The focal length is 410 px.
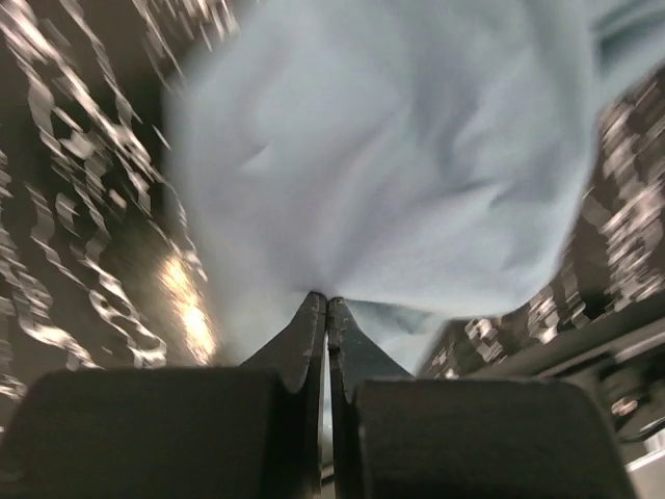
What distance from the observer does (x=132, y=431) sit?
0.102 ft

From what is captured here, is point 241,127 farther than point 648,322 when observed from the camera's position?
No

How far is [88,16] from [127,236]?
0.17 m

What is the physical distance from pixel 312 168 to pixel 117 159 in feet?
0.50

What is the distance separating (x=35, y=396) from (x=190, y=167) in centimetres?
31.2

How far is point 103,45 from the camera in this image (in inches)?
11.90

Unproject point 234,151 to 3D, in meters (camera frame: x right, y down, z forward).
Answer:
(-0.081, -0.083, 0.327)

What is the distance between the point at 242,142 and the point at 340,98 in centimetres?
8.7

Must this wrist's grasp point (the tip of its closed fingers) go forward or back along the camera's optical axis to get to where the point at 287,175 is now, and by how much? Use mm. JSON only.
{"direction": "forward", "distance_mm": 183}

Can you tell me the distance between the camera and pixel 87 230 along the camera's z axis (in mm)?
314

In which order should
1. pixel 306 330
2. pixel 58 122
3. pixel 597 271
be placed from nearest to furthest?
pixel 306 330 → pixel 58 122 → pixel 597 271

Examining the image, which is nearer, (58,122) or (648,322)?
(58,122)

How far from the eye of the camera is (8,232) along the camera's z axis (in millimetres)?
306

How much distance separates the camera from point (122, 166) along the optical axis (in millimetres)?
313

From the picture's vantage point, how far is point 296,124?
0.33 metres

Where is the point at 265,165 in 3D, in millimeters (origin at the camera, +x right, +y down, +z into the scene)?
(-56, -71, 331)

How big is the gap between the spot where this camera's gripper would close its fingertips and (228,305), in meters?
0.21

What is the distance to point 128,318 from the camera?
1.070 feet

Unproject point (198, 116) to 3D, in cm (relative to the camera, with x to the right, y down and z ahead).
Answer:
(-10.7, -10.8, 31.8)

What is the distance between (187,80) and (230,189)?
0.09 m

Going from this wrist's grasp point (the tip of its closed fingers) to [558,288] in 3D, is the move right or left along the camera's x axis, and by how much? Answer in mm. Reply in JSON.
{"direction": "right", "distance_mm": 216}

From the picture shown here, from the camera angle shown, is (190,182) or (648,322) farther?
(648,322)

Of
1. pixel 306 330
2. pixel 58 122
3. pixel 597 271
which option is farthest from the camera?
pixel 597 271

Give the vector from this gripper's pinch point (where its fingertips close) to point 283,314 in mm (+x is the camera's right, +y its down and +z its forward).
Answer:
(-40, 31, 185)

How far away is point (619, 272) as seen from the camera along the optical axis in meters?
0.39

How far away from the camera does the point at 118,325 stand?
1.068 feet

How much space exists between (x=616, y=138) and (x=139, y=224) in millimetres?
431
